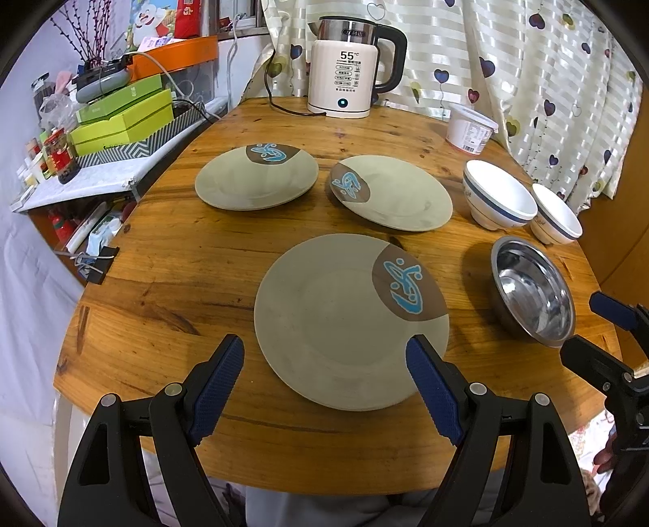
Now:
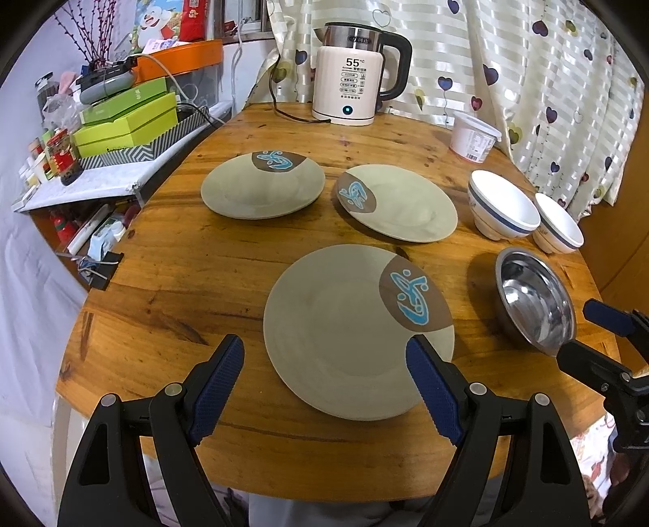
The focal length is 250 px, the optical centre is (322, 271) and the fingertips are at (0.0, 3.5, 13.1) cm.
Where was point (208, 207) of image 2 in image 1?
[202, 200]
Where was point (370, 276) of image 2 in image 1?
[363, 265]
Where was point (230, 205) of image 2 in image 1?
[224, 197]
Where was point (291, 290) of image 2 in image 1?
[282, 280]
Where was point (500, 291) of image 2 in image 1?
[496, 281]
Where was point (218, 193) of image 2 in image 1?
[212, 186]
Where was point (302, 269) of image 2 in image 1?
[293, 259]
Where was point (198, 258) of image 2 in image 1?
[192, 249]
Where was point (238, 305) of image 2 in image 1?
[230, 295]
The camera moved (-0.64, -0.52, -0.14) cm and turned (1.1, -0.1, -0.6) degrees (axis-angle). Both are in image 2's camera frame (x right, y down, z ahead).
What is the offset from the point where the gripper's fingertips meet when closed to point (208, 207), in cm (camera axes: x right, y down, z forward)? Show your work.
Same point in image 1: (202, 200)
Lens distortion: too large to triangulate
Depth by eye: about 23.9 cm
Right of the camera: about -12.1 cm
Down from the camera: about -6.9 cm
Offset = (right, down, depth) - fingertips = (-12.1, -6.9, 23.9) - (0.0, 3.5, 13.1) = (-12.1, -10.4, 10.8) cm
Between the fingers? no
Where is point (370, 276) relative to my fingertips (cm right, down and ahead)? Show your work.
Same point in image 1: (363, 265)
Lens distortion: small
Corrected for the turn = (363, 265) rotated by (-1.1, 0.1, 0.6) degrees = (363, 270)
Parallax in x = 363 - 370 = -7 px, too small to triangulate
Depth by eye: about 21.6 cm
Right of the camera = (x - centre x) * depth / focal length = (370 - 322) * 21.6 / 250 = 4.1 cm
Down from the camera = (y - centre y) * depth / focal length = (276 - 271) * 21.6 / 250 = 0.4 cm
Offset = (right, down, depth) - fingertips = (4.1, 0.4, 21.6) - (0.0, 3.5, 13.1) = (4.1, -3.1, 8.5) cm
Between the fingers? no
